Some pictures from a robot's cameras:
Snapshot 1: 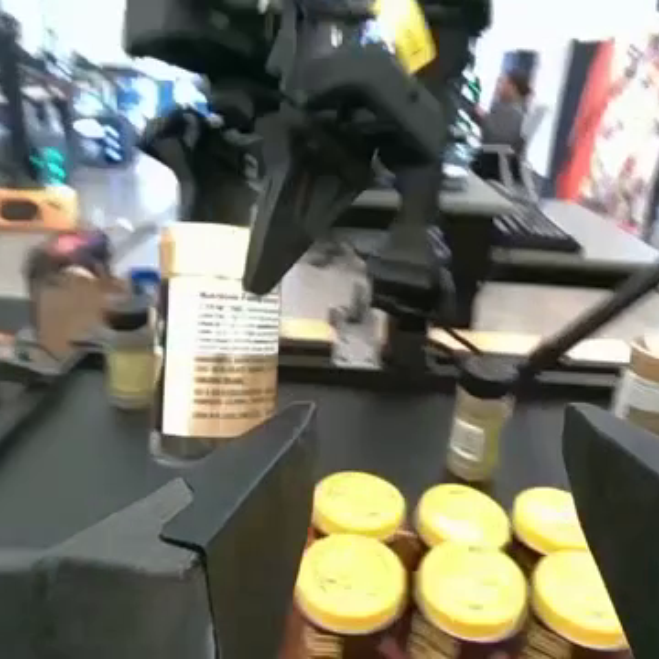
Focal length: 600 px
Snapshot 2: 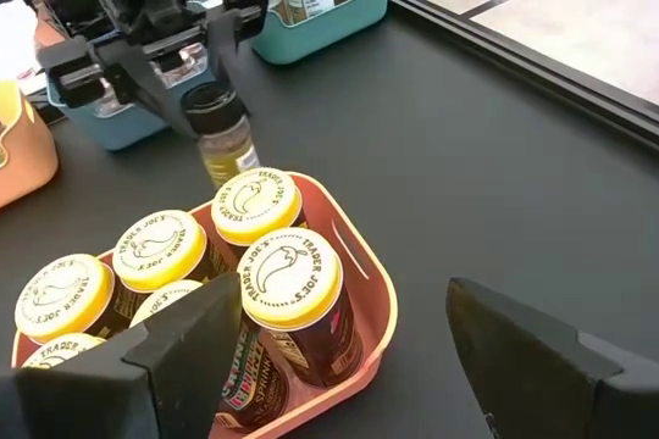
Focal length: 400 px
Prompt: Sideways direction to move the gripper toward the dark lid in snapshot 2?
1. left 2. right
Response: 1. left

